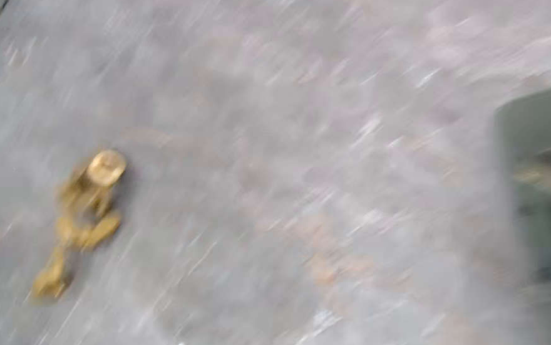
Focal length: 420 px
How far does the camera sit from the spot at pixel x=107, y=45 in centimeters?
37.3 centimeters
I'd like the distance from the camera to the spot at pixel x=323, y=289. I need it in centimeters.
22.0 centimeters
Not the pixel distance, the real one: how far is the spot at pixel x=192, y=39 from the spot at pixel x=323, y=289 in centimeters?
20.3 centimeters
How far does the spot at pixel x=260, y=180 lie from the point of view of this shot in centimeters?
26.2 centimeters
how far between the spot at pixel x=260, y=180 and the spot at pixel x=107, y=45
I need it in centimeters.
19.0 centimeters
